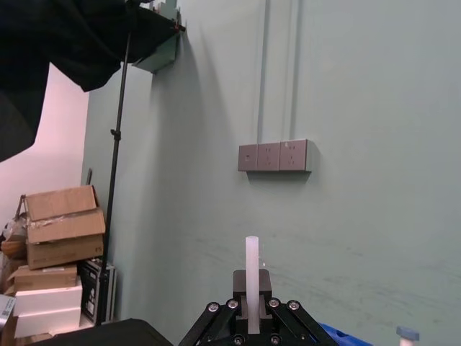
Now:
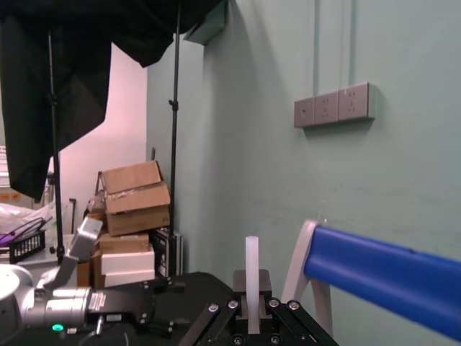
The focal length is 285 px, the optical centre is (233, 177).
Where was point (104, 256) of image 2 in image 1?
[20, 294]
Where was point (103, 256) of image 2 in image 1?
[18, 293]
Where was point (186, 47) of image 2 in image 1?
[133, 73]
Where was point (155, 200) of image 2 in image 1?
[87, 228]
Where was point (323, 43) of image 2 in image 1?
[268, 95]
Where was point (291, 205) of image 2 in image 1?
[231, 246]
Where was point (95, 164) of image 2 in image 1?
[18, 185]
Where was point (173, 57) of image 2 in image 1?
[119, 79]
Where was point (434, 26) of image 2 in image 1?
[361, 99]
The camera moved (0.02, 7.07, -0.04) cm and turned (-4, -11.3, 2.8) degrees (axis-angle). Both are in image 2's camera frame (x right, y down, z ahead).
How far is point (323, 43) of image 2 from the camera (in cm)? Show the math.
In image 1: (268, 95)
Lens distortion: small
With the camera's turn undone = (268, 95) rotated by (4, 11.3, -2.8) degrees = (324, 66)
Parallax in y = 66 - 43 = 23 px
Pixels from centre = 66 - 177 = -111 px
Depth = (focal length * move down - pixels from centre * move ahead) / parallax = (285 * 7.07 - (-111) * (-0.04)) / 23 = (2014.95 - 4.44) / 23 = 2010.51 / 23 = 87.4 cm
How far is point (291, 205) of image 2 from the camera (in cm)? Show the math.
In image 1: (231, 246)
Lens distortion: small
With the camera's turn undone = (231, 246) rotated by (4, 11.3, -2.8) degrees = (290, 225)
Parallax in y = 225 - 205 = 20 px
Pixels from centre = 225 - 177 = 48 px
Depth = (focal length * move down - pixels from centre * move ahead) / parallax = (285 * 7.07 - 48 * (-0.04)) / 20 = (2014.95 - (-1.92)) / 20 = 2016.87 / 20 = 100.8 cm
